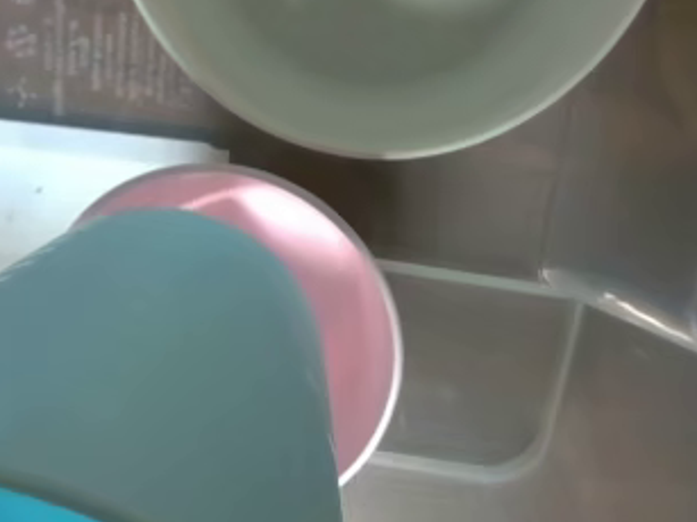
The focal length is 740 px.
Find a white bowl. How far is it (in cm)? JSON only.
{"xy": [387, 39], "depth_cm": 20.9}
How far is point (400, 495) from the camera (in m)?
0.263
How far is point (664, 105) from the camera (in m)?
0.225
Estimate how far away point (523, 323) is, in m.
0.244
